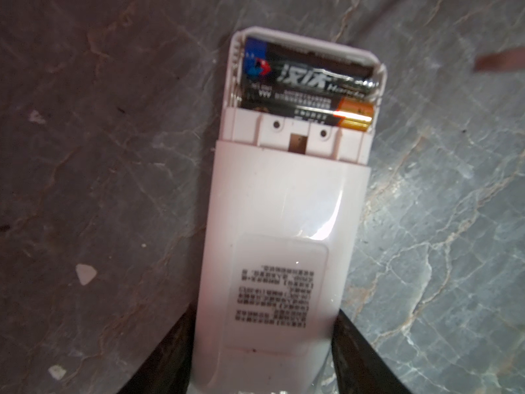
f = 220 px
Prompt: Alignment to the batteries at (307, 85), two components please: lateral and vertical. [centimetres] Answer in JSON. Positive means right and up.
Response: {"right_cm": 1.6, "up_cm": 8.5}

Prompt: From the tips of the fingers, how far forward along the approach axis is the batteries at (307, 85) in centimetres? Answer in JSON.
Response: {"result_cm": 1.8}

